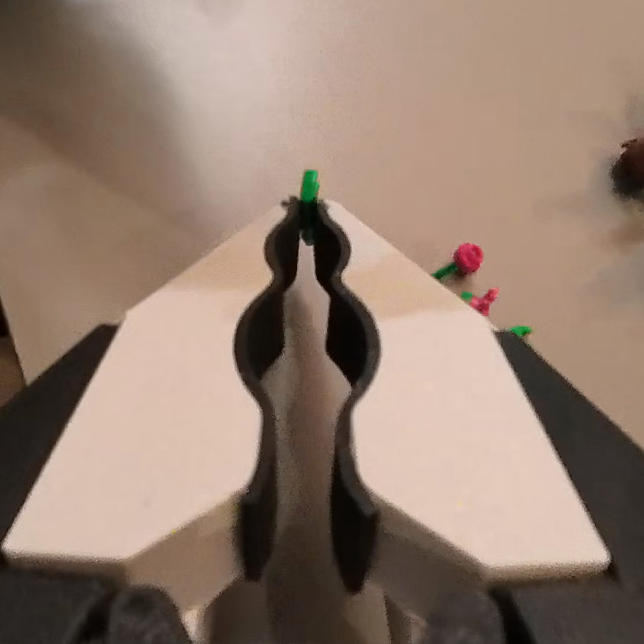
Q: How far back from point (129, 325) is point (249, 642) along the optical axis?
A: 1.9 inches
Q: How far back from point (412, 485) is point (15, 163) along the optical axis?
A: 3.3 inches
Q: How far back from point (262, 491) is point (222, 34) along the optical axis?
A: 4.3 inches
